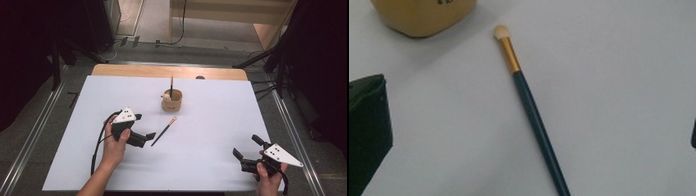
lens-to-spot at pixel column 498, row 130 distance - 188 mm
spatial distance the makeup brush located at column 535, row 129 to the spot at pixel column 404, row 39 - 116 mm
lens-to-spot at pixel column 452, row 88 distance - 201 mm
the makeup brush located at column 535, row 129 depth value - 187 mm
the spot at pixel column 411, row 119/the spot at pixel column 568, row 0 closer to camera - the spot at pixel column 411, row 119
